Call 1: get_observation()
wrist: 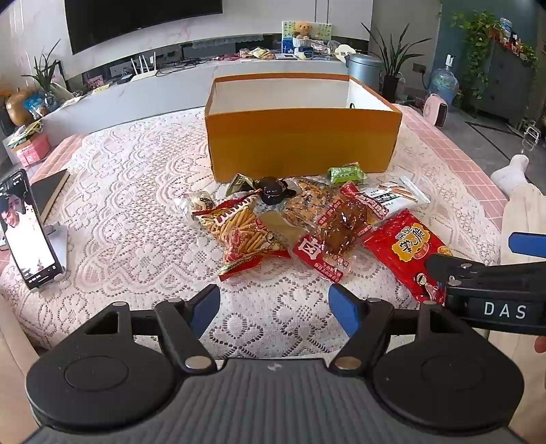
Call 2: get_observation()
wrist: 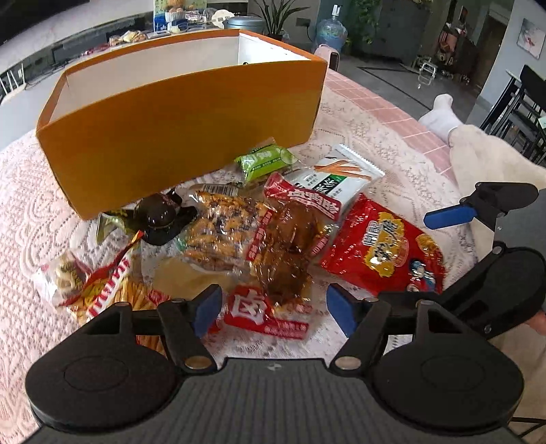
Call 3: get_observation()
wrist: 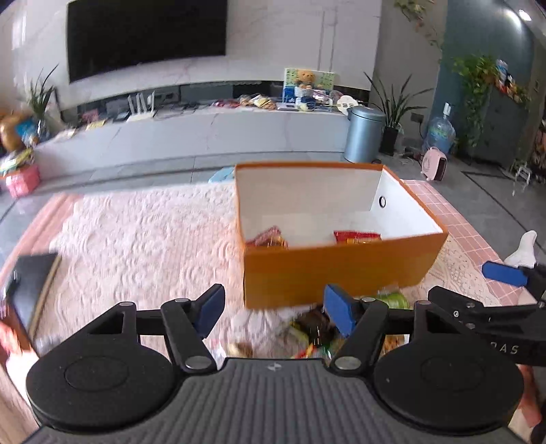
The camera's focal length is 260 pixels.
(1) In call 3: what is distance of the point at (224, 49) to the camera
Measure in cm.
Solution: 134.1
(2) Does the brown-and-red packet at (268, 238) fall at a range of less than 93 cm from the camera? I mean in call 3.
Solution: Yes
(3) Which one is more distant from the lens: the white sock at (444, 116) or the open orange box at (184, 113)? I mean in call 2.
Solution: white sock
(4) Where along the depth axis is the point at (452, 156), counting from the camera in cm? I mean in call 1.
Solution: 47.3
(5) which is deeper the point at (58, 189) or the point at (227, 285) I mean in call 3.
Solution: point at (58, 189)
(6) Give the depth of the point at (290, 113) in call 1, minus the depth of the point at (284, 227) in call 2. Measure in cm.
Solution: 12.0
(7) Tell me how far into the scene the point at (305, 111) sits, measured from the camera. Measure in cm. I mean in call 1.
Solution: 31.1
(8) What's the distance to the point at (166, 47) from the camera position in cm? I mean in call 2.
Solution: 28.5
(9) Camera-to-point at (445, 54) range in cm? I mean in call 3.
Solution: 151.6
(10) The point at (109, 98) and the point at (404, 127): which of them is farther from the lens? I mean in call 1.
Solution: point at (109, 98)
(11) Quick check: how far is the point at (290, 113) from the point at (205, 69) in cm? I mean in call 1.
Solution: 151.0
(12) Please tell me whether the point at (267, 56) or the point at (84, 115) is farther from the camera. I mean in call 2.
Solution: point at (267, 56)
